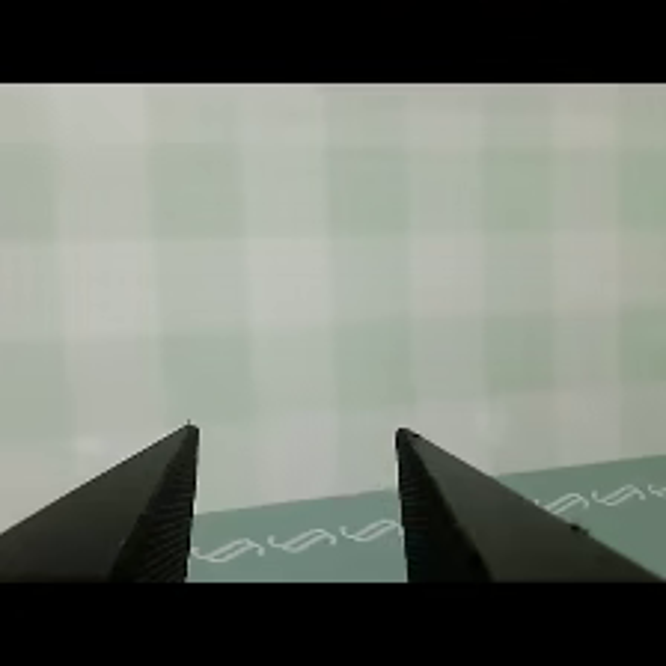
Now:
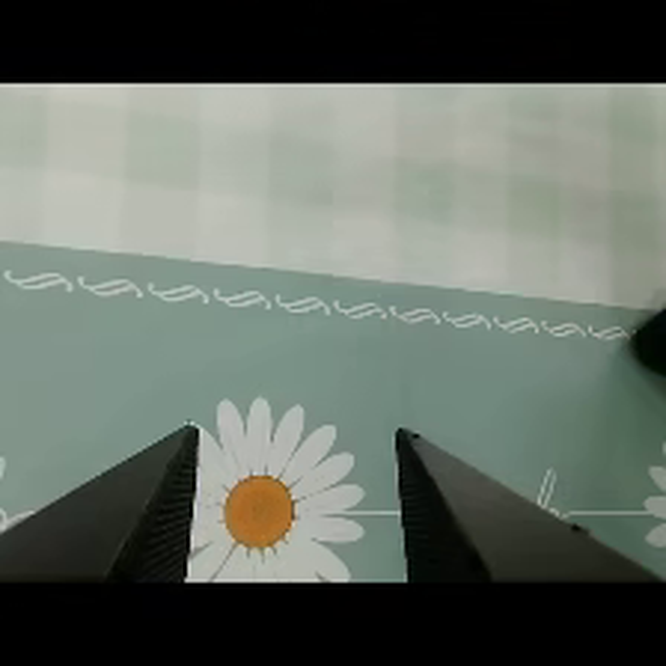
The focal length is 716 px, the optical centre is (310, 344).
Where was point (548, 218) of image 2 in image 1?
[543, 367]
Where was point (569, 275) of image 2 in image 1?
[569, 434]
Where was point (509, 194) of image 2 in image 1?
[491, 348]
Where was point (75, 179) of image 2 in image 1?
out of view
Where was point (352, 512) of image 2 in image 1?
out of view
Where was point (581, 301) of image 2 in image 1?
[584, 464]
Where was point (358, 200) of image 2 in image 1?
[291, 400]
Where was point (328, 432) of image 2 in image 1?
out of view
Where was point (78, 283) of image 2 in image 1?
out of view
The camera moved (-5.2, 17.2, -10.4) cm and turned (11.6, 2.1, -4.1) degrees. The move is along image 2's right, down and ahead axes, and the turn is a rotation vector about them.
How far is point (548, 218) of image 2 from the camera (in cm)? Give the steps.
Same point in image 1: (543, 367)
Lens distortion: small
With the camera's turn undone = (543, 367) rotated by (-11.6, -2.1, 4.1) degrees = (513, 530)
Disparity in y = 530 - 218 = 312 px
Pixels from centre = 530 - 344 = 186 px
Depth = (focal length · move down - pixels from centre · move ahead) / disparity = (716 · 17.2 - 186 · (-10.4)) / 312 = (12315.2 - (-1934.4)) / 312 = 14249.6 / 312 = 45.7 cm
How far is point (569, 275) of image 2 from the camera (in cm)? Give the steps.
Same point in image 1: (569, 434)
Lens distortion: small
With the camera's turn undone = (569, 434) rotated by (-11.6, -2.1, 4.1) degrees = (539, 603)
Disparity in y = 603 - 275 = 328 px
Pixels from centre = 603 - 344 = 259 px
Depth = (focal length · move down - pixels from centre · move ahead) / disparity = (716 · 17.2 - 259 · (-10.4)) / 328 = (12315.2 - (-2693.6)) / 328 = 15008.8 / 328 = 45.8 cm
